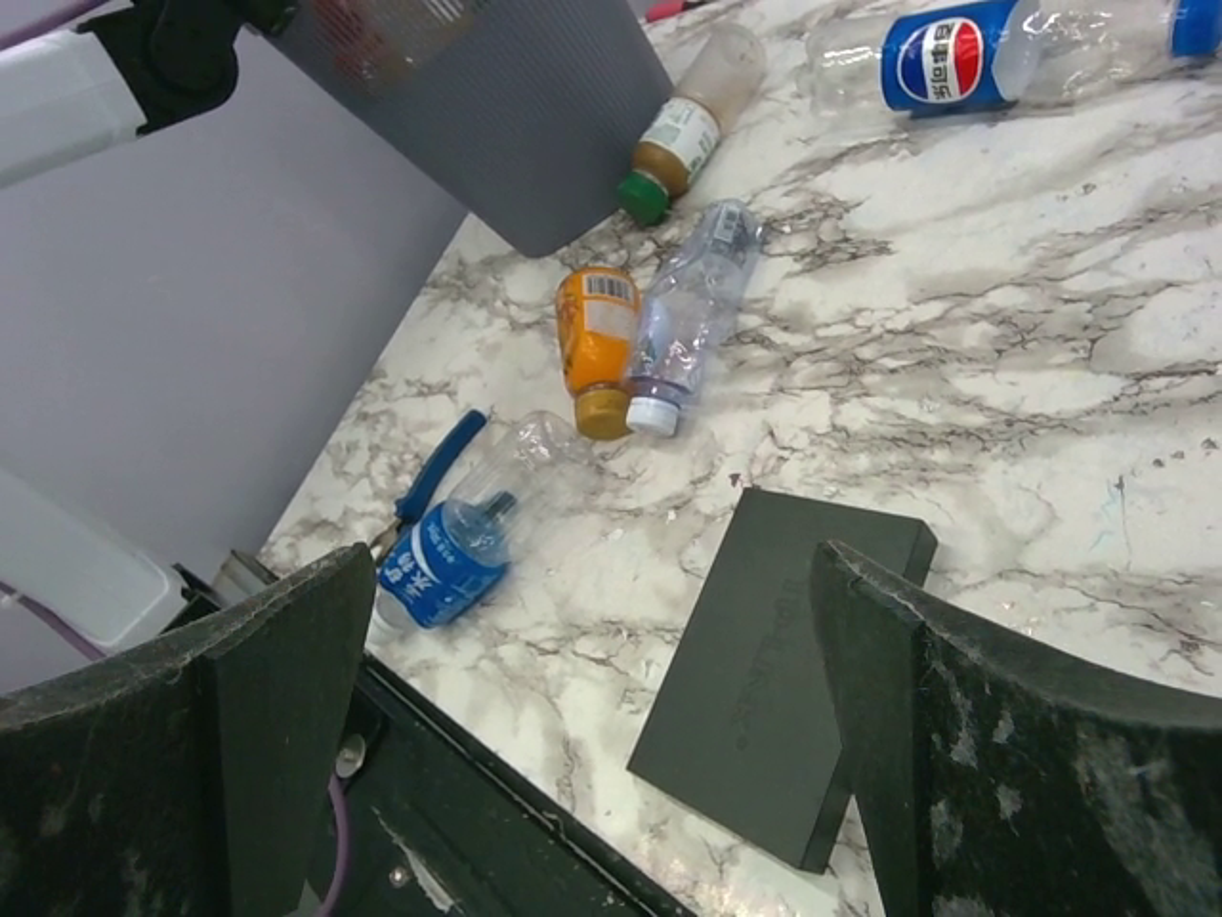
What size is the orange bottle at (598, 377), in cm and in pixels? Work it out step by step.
Real size: about 12.1 cm
Endpoints: (598, 268), (598, 438)
Size in pixels = 438 - 268 = 170 px
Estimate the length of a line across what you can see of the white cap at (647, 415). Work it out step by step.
Real size: about 3.0 cm
Endpoints: (629, 412), (676, 420)
Size in pixels = sqrt((676 - 629)^2 + (420 - 412)^2) = 48 px
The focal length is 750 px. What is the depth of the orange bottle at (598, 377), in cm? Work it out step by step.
Distance = focal length * real size / size in pixels = 750 * 12.1 / 170 = 53.4 cm
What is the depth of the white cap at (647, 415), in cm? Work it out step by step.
Distance = focal length * real size / size in pixels = 750 * 3.0 / 48 = 46.9 cm
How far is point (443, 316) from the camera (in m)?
0.775
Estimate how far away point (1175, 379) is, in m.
0.325
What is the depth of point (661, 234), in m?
0.611
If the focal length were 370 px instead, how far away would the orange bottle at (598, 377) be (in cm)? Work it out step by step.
Distance = focal length * real size / size in pixels = 370 * 12.1 / 170 = 26.3 cm
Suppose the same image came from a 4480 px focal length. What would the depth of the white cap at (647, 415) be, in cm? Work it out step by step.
Distance = focal length * real size / size in pixels = 4480 * 3.0 / 48 = 280.0 cm
